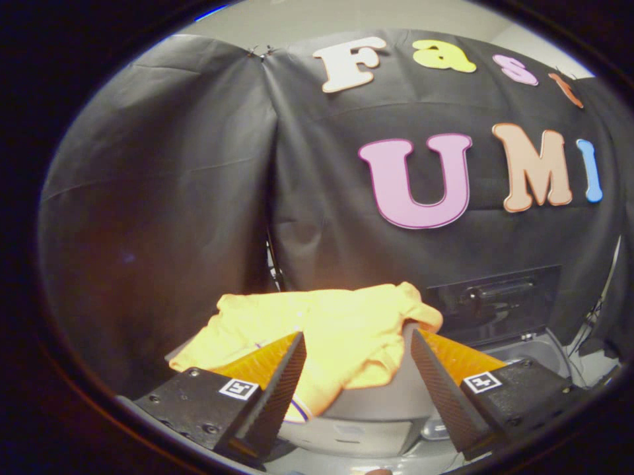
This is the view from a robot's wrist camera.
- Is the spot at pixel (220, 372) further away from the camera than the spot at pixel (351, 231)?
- nope
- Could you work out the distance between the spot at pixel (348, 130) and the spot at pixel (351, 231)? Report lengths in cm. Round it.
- about 36 centimetres
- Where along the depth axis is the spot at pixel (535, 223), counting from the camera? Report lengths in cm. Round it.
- about 40 centimetres
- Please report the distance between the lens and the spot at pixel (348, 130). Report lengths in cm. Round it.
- about 58 centimetres
